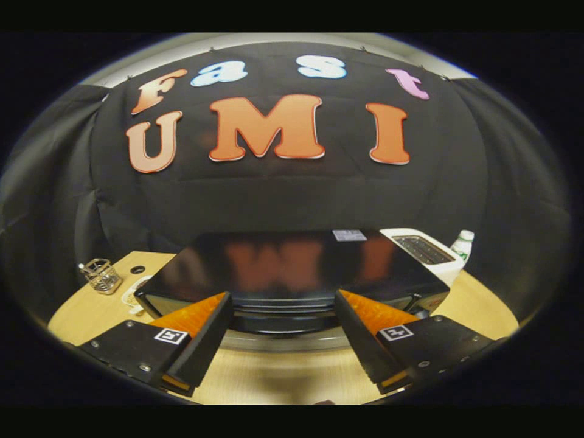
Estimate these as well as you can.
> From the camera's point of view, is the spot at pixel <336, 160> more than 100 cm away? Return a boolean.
false
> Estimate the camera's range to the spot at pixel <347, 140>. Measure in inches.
~23 in
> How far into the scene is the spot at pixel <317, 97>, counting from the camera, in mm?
~516 mm
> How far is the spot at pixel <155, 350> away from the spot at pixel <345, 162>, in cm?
~66 cm
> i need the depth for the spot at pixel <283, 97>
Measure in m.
~0.52 m
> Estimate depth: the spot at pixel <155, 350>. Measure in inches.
~2 in
